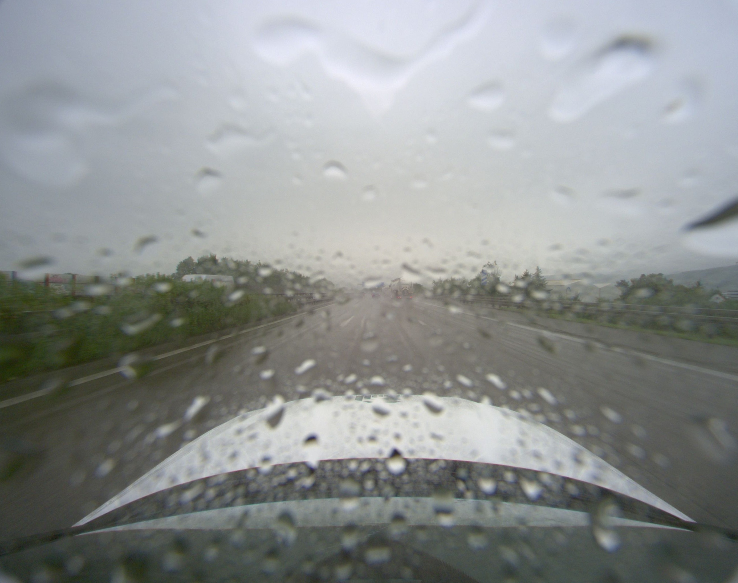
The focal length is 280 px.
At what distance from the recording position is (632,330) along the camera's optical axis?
956 centimetres

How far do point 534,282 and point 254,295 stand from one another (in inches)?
2680

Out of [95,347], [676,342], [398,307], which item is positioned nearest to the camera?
[95,347]

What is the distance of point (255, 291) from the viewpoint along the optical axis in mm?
19613

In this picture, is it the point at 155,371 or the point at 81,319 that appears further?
the point at 155,371

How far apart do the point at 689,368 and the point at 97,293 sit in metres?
14.5

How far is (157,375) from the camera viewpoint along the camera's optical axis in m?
8.32

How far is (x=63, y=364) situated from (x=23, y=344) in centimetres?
69

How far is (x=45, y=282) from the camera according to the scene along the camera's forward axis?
5.88m

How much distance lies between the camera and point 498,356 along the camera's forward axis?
6379 mm

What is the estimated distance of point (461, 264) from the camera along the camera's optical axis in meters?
29.1

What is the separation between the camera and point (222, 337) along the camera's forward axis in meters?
9.79

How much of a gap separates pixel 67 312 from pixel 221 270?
49.2 metres

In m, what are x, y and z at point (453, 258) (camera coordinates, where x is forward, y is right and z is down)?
(29.25, 9.07, -3.47)

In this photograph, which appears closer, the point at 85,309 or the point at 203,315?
the point at 85,309

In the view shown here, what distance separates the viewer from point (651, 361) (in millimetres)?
5657

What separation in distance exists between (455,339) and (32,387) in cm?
940

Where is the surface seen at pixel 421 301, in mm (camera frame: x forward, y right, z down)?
(41146, 7990, 1386)

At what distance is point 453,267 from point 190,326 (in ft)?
83.0

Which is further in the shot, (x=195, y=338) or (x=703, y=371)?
(x=195, y=338)

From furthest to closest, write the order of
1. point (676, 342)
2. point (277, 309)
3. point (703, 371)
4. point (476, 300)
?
point (476, 300)
point (277, 309)
point (676, 342)
point (703, 371)

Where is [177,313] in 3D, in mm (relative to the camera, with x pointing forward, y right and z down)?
(9670, -6571, 748)

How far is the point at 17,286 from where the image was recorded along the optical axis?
5506mm
